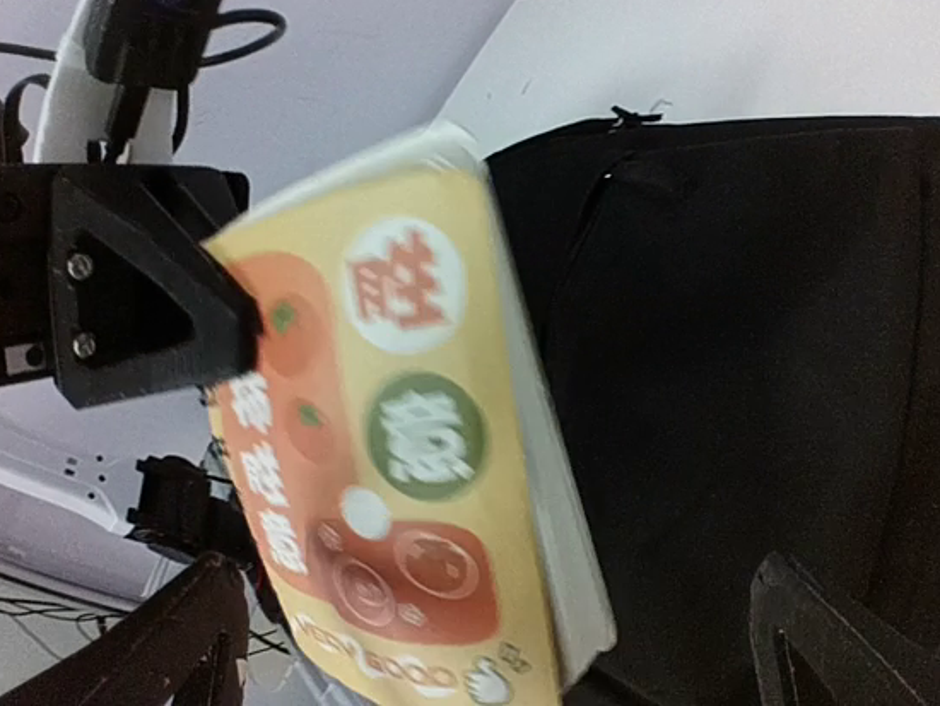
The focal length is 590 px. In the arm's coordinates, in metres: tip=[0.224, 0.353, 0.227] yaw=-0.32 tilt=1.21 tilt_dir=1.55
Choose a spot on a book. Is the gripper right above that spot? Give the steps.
Book: at (405, 467)
Going straight down, the gripper lands at: (523, 591)
Offset right in the image ~ -0.002 m
Offset up in the image ~ 0.016 m
Image right, in the arm's axes = (cos(yaw), sin(yaw)) = (cos(-0.32), sin(-0.32)) = (0.949, -0.315)
Image up, in the arm's axes = (-sin(yaw), cos(yaw)) = (0.315, 0.949)
Move = offset right * image right + offset up * image up = -0.002 * (0.949, -0.315) + 0.016 * (0.315, 0.949) = (0.003, 0.016) m
New position = tip + move = (0.224, 0.353) + (0.003, 0.016) = (0.227, 0.369) m
Distance to move = sqrt(0.003**2 + 0.016**2) = 0.016 m
Lined up (within 0.02 m)? 0.016 < 0.02, so yes
